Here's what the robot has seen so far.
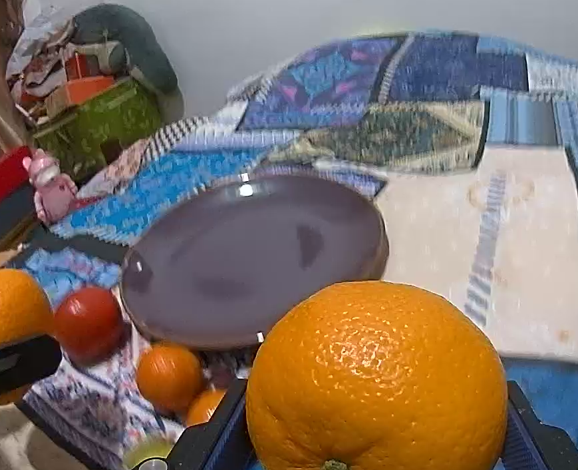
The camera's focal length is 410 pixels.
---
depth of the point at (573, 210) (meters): 0.227
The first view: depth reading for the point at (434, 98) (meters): 0.510
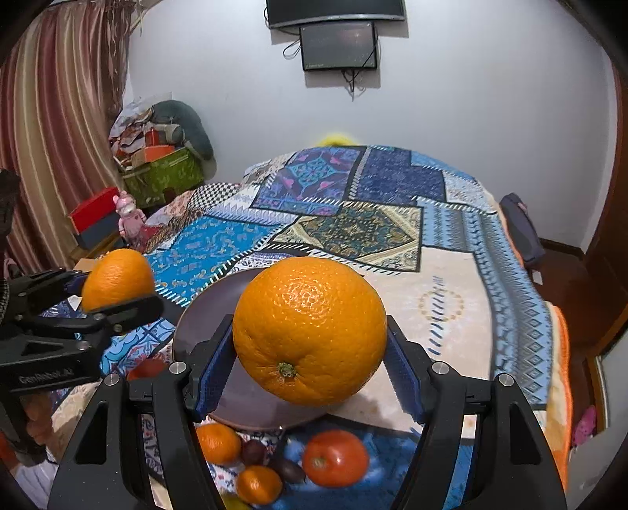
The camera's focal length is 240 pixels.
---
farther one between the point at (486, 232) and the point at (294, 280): point at (486, 232)
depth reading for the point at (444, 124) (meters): 1.018
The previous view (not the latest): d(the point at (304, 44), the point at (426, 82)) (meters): 1.052
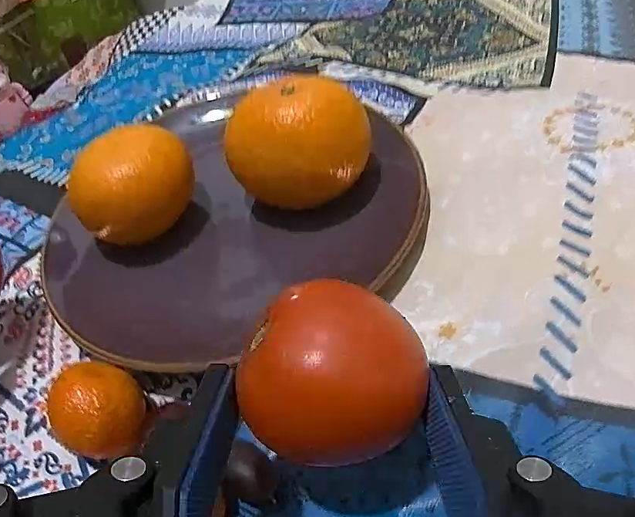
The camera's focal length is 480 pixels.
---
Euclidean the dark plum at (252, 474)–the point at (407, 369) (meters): 0.072
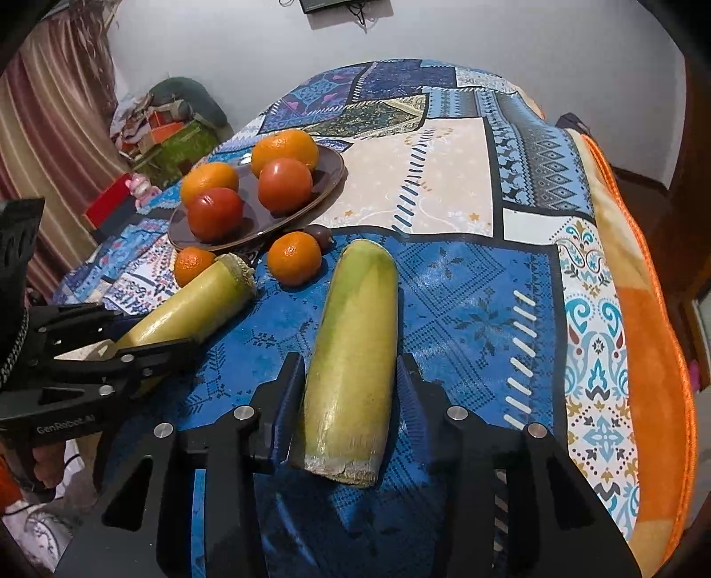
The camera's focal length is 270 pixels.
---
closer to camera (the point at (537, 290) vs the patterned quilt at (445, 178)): point at (537, 290)
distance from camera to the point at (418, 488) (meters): 0.086
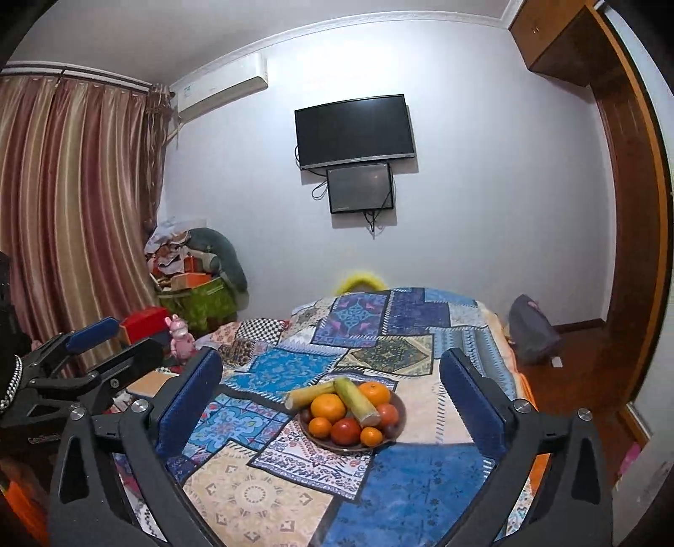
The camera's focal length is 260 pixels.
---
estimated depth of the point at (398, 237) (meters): 1.587
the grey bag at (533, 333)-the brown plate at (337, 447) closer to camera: brown plate
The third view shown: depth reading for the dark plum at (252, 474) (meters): 0.140
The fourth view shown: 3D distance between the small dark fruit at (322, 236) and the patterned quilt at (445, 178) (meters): 0.107
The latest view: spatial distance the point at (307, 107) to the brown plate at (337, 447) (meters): 1.777
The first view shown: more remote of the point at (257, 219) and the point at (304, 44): point at (304, 44)
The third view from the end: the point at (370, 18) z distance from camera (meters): 0.414
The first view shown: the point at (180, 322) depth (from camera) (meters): 0.248
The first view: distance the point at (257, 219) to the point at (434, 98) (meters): 0.325
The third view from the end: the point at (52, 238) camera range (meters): 0.225
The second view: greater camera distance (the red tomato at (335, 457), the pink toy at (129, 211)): pink toy
